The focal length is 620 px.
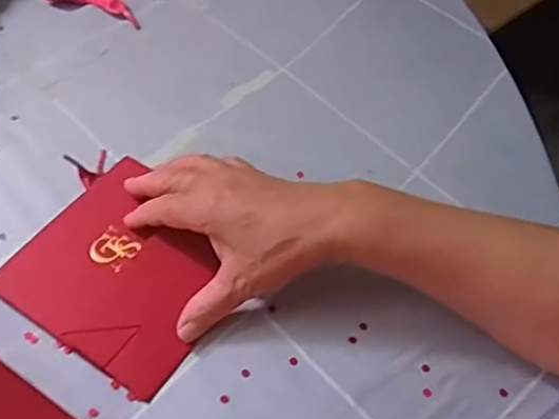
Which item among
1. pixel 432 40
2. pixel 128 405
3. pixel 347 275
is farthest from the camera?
pixel 432 40

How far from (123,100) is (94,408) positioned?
271 mm

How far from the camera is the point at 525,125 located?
1.668 feet

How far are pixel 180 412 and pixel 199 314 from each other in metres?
0.059

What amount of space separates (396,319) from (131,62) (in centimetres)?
33.3

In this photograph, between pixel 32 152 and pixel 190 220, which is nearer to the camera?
pixel 190 220

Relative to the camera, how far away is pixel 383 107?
554 mm

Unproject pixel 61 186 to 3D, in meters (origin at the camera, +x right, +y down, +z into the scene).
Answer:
(-0.167, -0.017, 0.480)

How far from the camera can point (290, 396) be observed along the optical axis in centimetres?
37.5

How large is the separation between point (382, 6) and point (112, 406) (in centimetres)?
45.1

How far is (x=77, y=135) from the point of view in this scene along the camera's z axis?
1.672 ft

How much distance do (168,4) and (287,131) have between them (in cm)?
20.4

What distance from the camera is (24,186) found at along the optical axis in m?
0.479

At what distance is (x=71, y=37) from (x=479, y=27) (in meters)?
0.382

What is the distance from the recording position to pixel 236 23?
0.600m

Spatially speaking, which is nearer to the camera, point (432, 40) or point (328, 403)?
point (328, 403)

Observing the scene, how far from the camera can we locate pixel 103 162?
0.479 meters

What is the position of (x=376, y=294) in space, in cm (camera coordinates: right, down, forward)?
(6.5, 5.7, 41.4)

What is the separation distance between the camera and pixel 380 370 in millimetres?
386

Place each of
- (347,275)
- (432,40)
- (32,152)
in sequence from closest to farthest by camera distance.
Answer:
(347,275) → (32,152) → (432,40)

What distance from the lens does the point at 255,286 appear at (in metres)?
0.381

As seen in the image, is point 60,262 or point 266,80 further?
point 266,80

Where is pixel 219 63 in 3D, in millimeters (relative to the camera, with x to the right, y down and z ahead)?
(-54, -131, 566)
